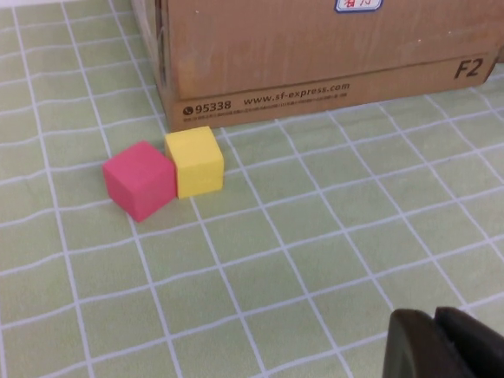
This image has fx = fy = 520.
width of the red cube, in cm? A rough figure will do. Answer: 5 cm
